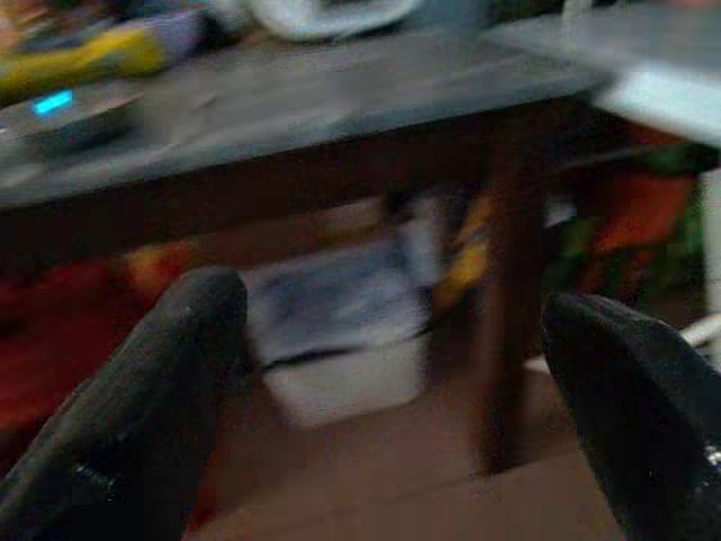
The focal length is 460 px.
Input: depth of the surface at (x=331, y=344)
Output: 0.836 m.
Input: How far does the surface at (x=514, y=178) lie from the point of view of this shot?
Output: 0.479 m.
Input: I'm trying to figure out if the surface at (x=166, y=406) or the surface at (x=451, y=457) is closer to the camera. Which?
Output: The surface at (x=166, y=406).
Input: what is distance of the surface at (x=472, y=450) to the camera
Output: 0.894 m.
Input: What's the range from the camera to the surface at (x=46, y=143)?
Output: 0.391 m.
